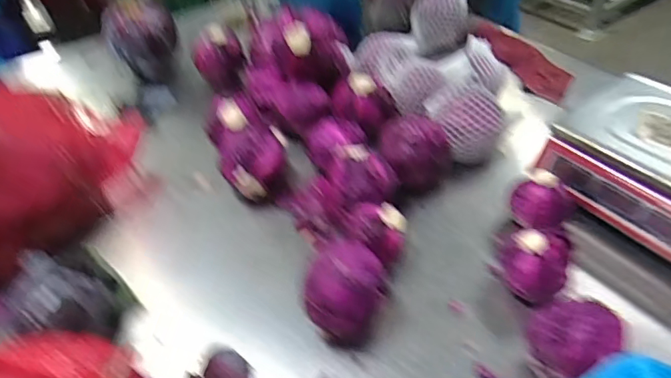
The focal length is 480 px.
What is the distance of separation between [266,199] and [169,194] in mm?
182

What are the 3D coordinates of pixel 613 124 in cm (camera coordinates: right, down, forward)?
(43.3, -10.0, 75.1)

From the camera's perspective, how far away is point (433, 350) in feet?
2.03

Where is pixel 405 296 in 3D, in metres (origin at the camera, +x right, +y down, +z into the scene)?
(0.098, 0.152, 0.681)

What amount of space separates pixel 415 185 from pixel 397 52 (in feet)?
0.95

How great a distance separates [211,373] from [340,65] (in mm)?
632

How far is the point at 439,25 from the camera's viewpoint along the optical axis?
3.697ft

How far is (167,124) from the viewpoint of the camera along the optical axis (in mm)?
1059

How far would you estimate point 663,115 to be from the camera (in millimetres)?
743

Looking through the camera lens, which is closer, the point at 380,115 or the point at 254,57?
the point at 380,115

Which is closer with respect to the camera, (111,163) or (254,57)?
(111,163)

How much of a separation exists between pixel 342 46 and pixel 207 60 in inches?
12.19

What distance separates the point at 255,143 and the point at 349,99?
202 mm

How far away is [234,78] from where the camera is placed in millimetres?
1055

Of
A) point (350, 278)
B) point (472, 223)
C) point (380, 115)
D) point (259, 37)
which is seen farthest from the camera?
point (259, 37)

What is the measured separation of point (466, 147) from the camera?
81.9 cm

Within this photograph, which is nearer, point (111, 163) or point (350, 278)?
point (350, 278)

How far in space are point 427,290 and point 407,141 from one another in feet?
0.78

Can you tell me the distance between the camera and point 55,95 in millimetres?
1044

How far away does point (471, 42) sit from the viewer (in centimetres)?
93.6

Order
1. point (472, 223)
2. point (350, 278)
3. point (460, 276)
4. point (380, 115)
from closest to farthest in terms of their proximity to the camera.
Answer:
point (350, 278), point (460, 276), point (472, 223), point (380, 115)

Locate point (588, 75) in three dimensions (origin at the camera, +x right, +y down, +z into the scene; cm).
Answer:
(52.9, -23.8, 100.9)

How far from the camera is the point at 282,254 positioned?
74.5 cm
